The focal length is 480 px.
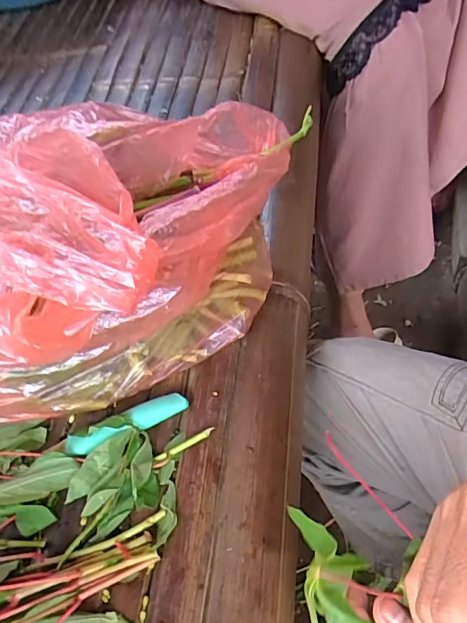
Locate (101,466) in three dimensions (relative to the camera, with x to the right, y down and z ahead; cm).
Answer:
(-9.9, 12.5, 35.0)

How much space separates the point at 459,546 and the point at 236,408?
0.788 feet

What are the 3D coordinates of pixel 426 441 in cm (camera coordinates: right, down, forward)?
(17.9, 12.7, 41.4)

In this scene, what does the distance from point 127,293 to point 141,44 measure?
2.041 ft

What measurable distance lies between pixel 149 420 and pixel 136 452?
3.0 centimetres

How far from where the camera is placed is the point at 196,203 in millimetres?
371

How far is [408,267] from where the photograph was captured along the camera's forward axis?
91.2 centimetres

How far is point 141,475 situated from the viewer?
1.118ft

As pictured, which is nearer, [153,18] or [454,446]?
[454,446]

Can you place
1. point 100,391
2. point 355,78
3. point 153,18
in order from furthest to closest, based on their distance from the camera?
point 153,18 → point 355,78 → point 100,391

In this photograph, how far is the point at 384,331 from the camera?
1.094m

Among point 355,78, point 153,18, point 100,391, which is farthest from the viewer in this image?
point 153,18

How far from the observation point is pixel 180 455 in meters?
0.357

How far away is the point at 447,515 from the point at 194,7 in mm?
855

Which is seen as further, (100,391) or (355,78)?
(355,78)

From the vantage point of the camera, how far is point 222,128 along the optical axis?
46.1 centimetres

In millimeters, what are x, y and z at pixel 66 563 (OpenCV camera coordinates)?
(-118, 184, 310)

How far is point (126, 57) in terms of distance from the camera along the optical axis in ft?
2.581

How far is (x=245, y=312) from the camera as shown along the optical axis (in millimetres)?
418

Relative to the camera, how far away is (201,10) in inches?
33.89

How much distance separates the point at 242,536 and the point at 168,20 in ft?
2.555

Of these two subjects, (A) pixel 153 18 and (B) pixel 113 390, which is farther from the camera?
(A) pixel 153 18
